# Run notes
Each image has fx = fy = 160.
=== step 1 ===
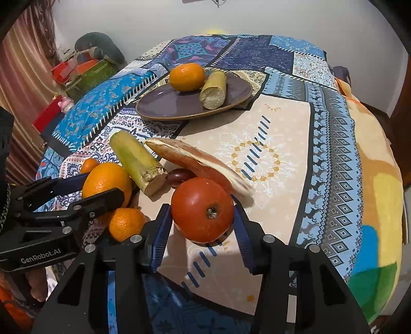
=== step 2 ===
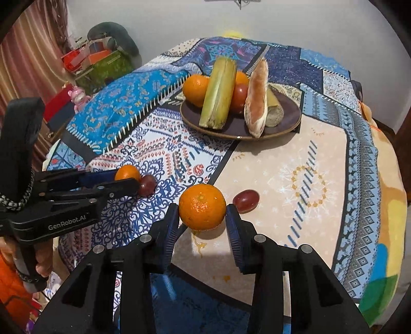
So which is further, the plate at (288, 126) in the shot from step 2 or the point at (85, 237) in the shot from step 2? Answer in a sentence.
Of the pair the plate at (288, 126) in the shot from step 2 and the point at (85, 237) in the shot from step 2, the one farther out is the plate at (288, 126) in the shot from step 2.
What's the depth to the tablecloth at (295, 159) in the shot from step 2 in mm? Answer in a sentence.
The estimated depth of the tablecloth at (295, 159) in the shot from step 2 from the camera is 176 millimetres.
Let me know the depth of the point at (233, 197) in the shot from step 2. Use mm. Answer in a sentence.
The distance from the camera to the point at (233, 197) in the shot from step 2 is 162 millimetres.
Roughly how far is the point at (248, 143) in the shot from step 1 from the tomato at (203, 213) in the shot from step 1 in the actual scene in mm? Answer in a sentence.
The 3D distance between the point at (248, 143) in the shot from step 1 and the tomato at (203, 213) in the shot from step 1 comes to 111 millimetres.
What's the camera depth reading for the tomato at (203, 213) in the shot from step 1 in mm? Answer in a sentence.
The camera is separated from the tomato at (203, 213) in the shot from step 1 by 100 millimetres.
